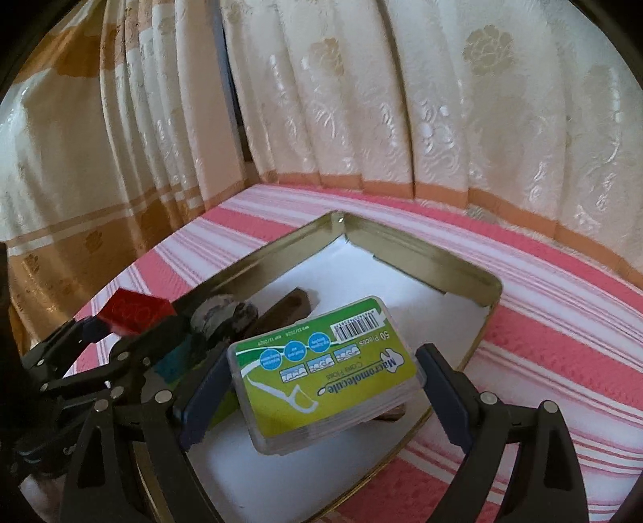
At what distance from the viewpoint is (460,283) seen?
19.3cm

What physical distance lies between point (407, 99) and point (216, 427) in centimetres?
41.8

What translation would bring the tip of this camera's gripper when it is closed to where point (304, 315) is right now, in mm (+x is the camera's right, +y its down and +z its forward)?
(-19, -3, 88)

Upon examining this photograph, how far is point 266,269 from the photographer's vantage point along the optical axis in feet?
0.806

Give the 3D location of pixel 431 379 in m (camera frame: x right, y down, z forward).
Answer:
(0.044, 0.042, 0.089)

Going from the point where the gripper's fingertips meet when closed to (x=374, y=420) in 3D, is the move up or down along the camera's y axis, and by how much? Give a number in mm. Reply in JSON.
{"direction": "down", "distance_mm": 58}

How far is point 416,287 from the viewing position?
0.228 m

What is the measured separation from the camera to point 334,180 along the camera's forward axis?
0.451 m

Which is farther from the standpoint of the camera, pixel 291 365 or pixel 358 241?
pixel 358 241

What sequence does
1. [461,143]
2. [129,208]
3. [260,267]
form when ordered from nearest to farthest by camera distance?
[260,267] < [461,143] < [129,208]

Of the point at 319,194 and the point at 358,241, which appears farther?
the point at 319,194

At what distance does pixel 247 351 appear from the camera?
0.099 m

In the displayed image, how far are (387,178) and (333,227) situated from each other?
0.566 feet

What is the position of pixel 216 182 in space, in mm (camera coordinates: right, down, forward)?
(-244, -214, 490)

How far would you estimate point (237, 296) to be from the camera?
0.233 m

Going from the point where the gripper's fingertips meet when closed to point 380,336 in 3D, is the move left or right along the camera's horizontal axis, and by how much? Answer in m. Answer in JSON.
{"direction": "right", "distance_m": 0.023}

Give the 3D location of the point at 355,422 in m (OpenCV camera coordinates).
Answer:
(0.012, 0.056, 0.083)

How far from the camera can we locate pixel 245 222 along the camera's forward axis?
1.346ft

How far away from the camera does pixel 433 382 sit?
3.44 inches

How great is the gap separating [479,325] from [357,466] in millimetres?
143

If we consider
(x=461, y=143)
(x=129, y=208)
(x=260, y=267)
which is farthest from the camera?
(x=129, y=208)

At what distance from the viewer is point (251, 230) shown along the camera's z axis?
38.1cm

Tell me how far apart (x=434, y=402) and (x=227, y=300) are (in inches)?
6.22

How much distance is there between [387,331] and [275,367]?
5.1 centimetres

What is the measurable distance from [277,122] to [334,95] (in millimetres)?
138

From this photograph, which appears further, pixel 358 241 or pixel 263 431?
pixel 358 241

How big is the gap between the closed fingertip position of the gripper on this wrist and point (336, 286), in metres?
0.119
